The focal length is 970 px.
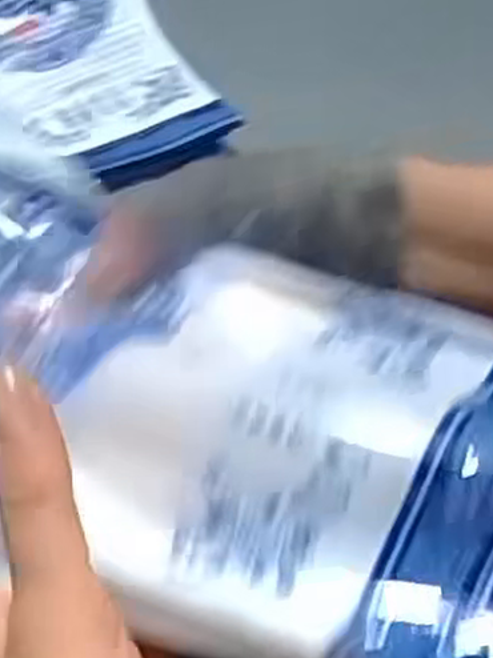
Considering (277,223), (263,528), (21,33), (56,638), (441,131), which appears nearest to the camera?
(56,638)

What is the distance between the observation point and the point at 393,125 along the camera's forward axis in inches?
38.14

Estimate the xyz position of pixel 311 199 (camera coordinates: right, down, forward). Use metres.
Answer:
(0.021, -0.044, 0.331)

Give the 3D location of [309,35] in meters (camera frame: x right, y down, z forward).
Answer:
(0.055, -0.263, 0.876)

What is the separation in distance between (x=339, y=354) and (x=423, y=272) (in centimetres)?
7.6

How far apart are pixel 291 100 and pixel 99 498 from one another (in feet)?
2.34

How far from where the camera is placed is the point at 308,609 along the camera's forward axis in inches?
9.81

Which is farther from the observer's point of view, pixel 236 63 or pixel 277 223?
pixel 236 63

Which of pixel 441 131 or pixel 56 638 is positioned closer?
pixel 56 638

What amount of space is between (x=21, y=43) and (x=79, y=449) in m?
0.43

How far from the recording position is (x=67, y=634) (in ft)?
0.72

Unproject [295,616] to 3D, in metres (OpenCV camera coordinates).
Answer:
(0.012, 0.073, 0.250)

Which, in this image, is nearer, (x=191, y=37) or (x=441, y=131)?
(x=191, y=37)

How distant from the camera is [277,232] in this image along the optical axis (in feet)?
1.06

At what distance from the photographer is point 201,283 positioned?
303mm

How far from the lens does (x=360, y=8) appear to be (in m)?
0.87

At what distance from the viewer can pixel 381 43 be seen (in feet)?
2.98

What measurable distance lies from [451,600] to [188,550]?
6.6 cm

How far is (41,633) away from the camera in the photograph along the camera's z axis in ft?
0.72

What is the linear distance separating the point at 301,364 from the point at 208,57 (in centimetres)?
62.7

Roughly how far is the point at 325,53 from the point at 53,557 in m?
0.75

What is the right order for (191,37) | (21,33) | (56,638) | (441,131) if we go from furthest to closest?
(441,131)
(191,37)
(21,33)
(56,638)

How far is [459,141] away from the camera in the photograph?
3.243 feet
